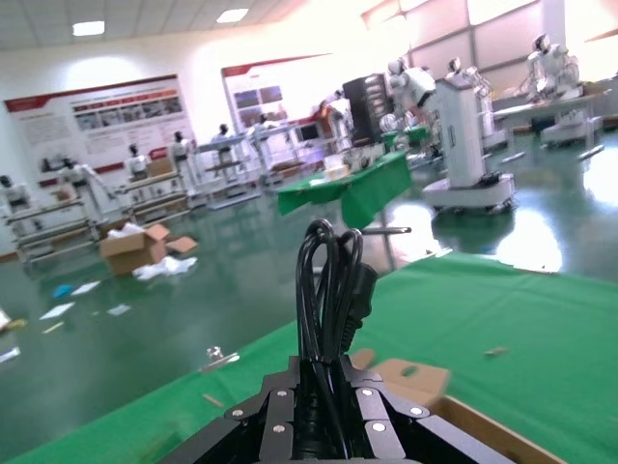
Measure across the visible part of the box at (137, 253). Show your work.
Actual size ~ 37.3 cm
Opposite edges: (132, 234), (141, 266)
Size in the image = sqrt((141 - 132)**2 + (266 - 234)**2) = 33 px
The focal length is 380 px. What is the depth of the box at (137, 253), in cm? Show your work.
Distance = focal length * actual size / size in the image = 380 * 37.3 / 33 = 429.5 cm
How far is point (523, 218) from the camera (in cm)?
304.9
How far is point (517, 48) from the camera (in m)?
7.231
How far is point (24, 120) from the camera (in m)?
6.829
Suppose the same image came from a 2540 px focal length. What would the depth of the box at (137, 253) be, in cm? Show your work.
Distance = focal length * actual size / size in the image = 2540 * 37.3 / 33 = 2871.0 cm
